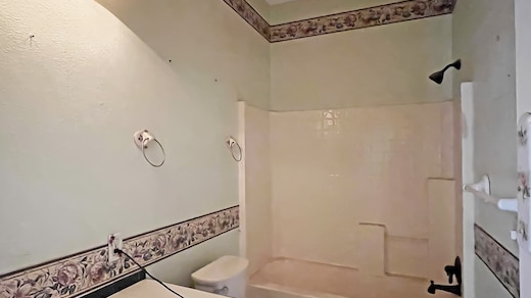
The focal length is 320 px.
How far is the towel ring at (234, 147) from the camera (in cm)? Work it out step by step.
Opposite edges: (230, 136), (240, 161)
Physical size ≈ 19.3 cm
Apparent size = √((240 - 230)² + (161 - 136)²) = 27 px
Distance from the camera = focal length · physical size / apparent size = 320 · 19.3 / 27 = 228.7 cm
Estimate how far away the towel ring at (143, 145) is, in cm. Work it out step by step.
Opposite edges: (140, 130), (162, 166)
Physical size ≈ 19.3 cm
Apparent size = √((162 - 140)² + (166 - 130)²) = 42 px
Distance from the camera = focal length · physical size / apparent size = 320 · 19.3 / 42 = 147.0 cm
